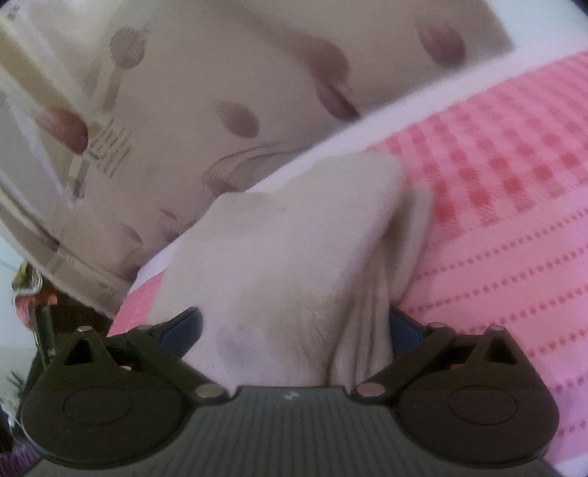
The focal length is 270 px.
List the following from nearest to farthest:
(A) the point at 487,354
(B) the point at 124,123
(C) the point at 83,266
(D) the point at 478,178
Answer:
(A) the point at 487,354 < (D) the point at 478,178 < (B) the point at 124,123 < (C) the point at 83,266

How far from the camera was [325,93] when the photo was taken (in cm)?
33.3

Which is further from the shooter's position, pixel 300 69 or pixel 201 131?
pixel 201 131

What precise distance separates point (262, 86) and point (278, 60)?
47 millimetres

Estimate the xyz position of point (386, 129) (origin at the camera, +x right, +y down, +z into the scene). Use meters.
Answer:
(0.107, -0.141, 0.289)

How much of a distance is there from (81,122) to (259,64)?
0.362 meters

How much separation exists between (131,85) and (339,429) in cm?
51.9

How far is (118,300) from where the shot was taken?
105.9 cm

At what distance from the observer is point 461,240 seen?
153mm

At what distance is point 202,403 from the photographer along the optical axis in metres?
0.053

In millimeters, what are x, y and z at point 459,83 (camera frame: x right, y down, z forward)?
(196, -198, 241)

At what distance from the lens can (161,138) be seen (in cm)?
43.0

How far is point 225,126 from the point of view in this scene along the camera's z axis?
0.402 meters

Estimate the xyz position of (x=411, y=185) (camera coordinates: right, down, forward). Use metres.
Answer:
(0.097, -0.053, 0.211)

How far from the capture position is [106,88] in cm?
34.3

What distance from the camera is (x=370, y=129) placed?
312 millimetres

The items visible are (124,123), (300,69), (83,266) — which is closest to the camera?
(300,69)

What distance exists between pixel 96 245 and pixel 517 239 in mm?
945

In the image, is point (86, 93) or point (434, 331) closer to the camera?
point (434, 331)

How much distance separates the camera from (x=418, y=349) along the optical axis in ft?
0.241

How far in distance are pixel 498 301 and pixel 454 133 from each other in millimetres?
168

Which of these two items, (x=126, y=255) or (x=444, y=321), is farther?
(x=126, y=255)

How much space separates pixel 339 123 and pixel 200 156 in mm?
251
